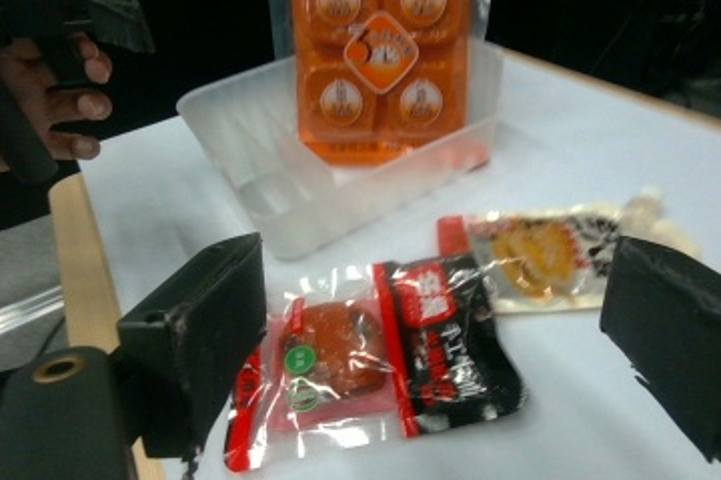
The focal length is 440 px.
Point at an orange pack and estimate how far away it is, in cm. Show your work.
Position in the image: (379, 47)
Edges: (297, 83), (465, 83)
Size in the image = 465 - 297 = 168 px
True size ≈ 14.4 cm
Distance = focal length · true size / size in the image = 440 · 14.4 / 168 = 37.7 cm
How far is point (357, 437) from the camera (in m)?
0.223
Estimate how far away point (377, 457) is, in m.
0.216
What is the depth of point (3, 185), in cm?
122.8
